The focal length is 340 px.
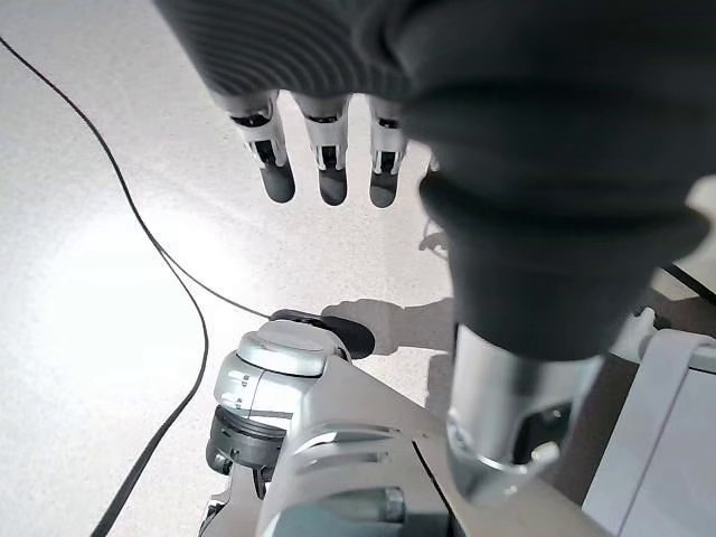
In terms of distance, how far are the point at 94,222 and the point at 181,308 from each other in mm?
205

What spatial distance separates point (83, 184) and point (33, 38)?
0.258 meters

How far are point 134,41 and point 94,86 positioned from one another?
105 mm

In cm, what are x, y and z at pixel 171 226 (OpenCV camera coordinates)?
(-32.1, -12.2, 61.1)

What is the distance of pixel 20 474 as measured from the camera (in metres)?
0.573

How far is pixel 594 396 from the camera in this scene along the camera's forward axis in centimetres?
72.8

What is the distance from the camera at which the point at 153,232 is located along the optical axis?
1.994 feet

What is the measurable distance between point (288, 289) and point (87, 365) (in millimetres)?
360

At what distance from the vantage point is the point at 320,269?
2.127 ft

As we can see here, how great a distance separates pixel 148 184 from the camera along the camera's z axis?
607 millimetres

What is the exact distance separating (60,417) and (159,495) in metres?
0.211

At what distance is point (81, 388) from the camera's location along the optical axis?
590 mm

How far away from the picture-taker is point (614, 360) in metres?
0.729

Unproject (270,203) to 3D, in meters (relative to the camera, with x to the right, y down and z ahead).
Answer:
(-0.154, -0.171, 0.636)

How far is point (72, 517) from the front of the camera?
579 millimetres

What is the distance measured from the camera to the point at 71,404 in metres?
0.587

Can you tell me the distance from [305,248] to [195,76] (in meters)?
0.355

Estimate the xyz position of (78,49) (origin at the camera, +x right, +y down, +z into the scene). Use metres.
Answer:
(-0.470, -0.420, 0.592)
